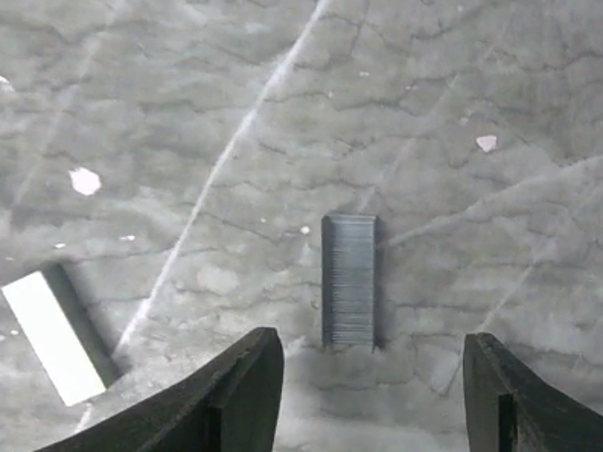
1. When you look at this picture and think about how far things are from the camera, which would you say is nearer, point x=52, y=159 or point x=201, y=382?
Point x=201, y=382
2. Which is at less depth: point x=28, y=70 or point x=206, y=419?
Point x=206, y=419
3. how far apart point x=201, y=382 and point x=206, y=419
Around 0.6 in
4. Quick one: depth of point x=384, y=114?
Around 6.1 in
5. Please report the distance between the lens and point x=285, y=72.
Around 6.2 in
